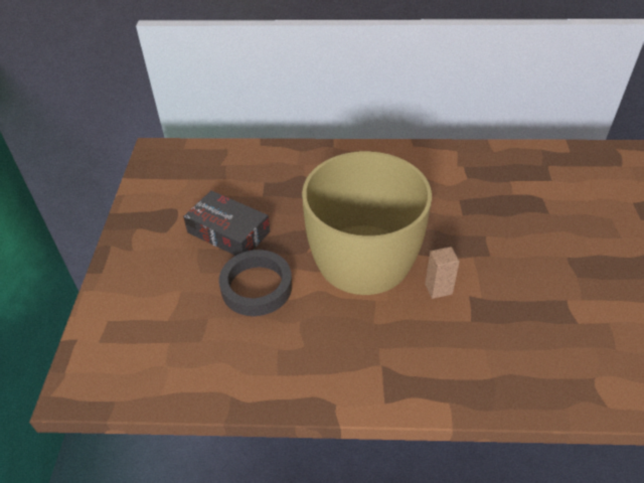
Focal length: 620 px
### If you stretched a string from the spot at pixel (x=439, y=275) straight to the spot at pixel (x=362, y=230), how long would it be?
168 millimetres

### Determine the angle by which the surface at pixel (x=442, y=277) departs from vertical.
0 deg

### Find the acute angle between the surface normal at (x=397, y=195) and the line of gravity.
85 deg

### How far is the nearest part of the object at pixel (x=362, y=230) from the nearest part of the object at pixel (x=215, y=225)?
73 millimetres

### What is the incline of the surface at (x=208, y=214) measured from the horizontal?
0 deg

